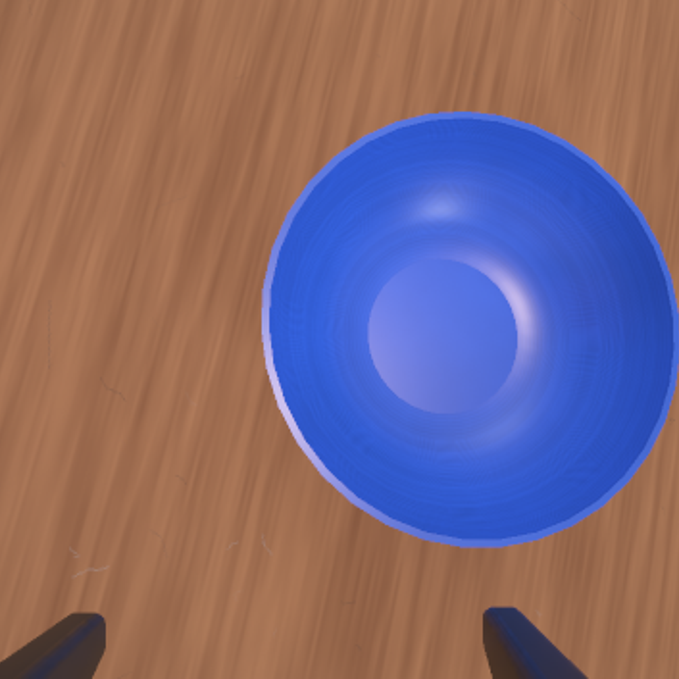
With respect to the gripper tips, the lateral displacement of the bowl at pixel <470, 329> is 6.9cm to the right.
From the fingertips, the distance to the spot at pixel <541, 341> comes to 25.8cm.
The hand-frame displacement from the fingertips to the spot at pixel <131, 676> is 8.1cm to the left, 10.7cm down and 17.6cm forward.
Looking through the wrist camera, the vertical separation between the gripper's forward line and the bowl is 3.4cm up.
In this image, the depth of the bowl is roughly 36.9cm.
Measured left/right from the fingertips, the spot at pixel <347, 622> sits 1.0cm to the right.
